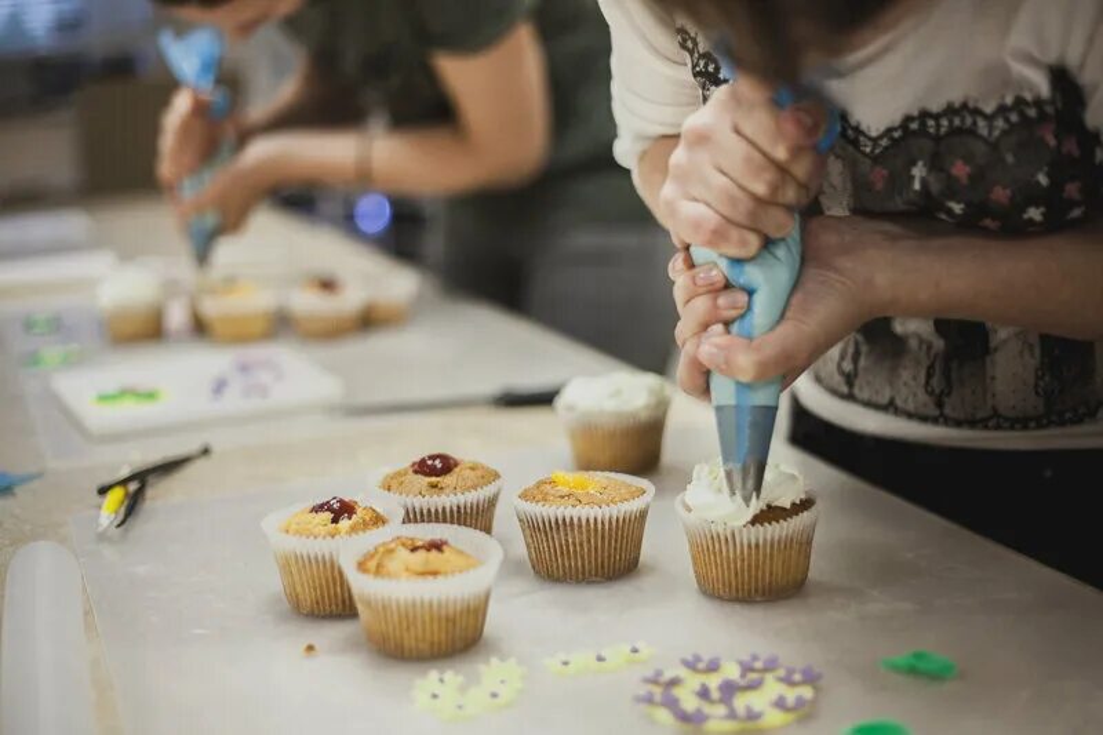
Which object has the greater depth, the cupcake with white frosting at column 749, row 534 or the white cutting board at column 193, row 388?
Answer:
white cutting board
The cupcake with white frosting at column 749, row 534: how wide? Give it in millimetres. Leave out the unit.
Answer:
72
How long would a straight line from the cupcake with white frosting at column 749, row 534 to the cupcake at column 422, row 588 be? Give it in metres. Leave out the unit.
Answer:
0.168
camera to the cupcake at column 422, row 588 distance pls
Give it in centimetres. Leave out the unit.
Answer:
104.6
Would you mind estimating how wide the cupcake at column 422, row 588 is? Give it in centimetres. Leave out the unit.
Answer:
6.8
